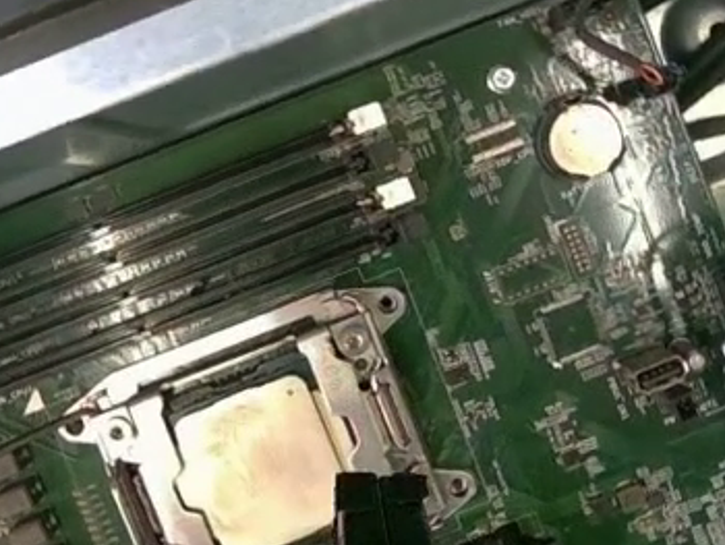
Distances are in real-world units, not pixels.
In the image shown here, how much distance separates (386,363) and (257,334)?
0.036 meters

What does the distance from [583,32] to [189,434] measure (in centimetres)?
14.9

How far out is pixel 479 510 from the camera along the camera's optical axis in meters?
0.241

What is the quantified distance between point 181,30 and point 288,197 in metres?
0.148

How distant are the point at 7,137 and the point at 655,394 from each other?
0.205 meters

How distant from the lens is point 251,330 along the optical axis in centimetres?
22.9

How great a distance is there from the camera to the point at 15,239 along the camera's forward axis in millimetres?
223

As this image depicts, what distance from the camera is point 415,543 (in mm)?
131

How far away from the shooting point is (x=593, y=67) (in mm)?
227

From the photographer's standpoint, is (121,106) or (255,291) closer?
(121,106)

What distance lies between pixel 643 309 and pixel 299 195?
10.2 centimetres

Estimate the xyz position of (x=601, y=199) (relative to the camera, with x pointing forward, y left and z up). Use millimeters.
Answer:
(232, -67, 20)

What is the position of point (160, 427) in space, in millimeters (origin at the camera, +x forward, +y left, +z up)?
(225, 55, -42)

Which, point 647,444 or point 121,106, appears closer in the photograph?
point 121,106

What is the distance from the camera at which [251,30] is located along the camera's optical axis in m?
0.077

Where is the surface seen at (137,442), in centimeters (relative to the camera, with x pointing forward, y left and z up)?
(22.9, 6.2, -4.6)

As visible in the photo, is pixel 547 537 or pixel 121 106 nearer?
pixel 121 106

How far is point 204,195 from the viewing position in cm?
22.3

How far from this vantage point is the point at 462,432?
23.8 cm

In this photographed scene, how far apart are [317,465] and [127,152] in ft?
0.323

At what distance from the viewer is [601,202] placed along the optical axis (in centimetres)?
23.2
